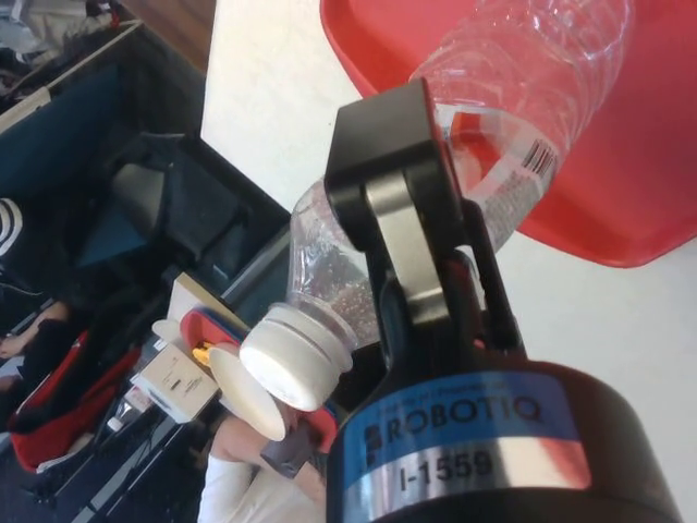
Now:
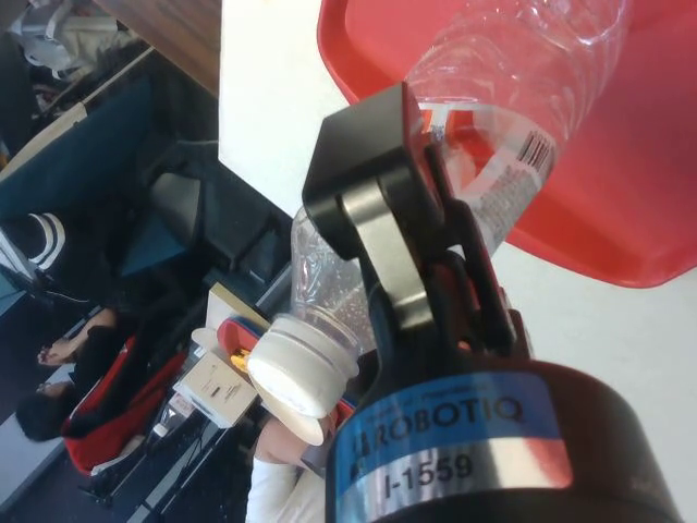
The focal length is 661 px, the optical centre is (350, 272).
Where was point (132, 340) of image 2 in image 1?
[85, 335]
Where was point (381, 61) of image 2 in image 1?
[384, 35]
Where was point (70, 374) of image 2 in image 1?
[18, 367]
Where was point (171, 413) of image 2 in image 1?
[127, 407]
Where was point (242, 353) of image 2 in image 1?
[205, 346]
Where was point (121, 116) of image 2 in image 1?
[86, 102]
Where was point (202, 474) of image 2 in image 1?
[149, 476]
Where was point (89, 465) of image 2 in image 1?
[35, 463]
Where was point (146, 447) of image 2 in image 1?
[94, 446]
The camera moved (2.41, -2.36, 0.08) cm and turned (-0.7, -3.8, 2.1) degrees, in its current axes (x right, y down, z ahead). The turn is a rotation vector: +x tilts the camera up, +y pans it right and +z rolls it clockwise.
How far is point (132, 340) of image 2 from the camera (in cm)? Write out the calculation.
Same point in image 1: (85, 335)
Lens distortion: small
Without the rotation = (85, 335) rotated by (0.7, 3.8, -2.1) degrees = (137, 334)
Disparity in y = 334 - 340 = -6 px, too small to triangulate
Depth ≈ 264.1 cm
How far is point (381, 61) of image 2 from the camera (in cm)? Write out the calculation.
Same point in image 1: (384, 35)
Lens distortion: small
Without the rotation = (384, 35) rotated by (0.7, 3.8, -2.1) degrees = (419, 23)
Disparity in x = 419 - 381 = 38 px
Pixels from centre = 419 - 350 = 69 px
Depth = (focal length · move right - pixels from centre · move ahead) / disparity = (661 · 2.41 - 69 · 0.08) / 38 = (1593.01 - 5.52) / 38 = 1587.49 / 38 = 41.8 cm
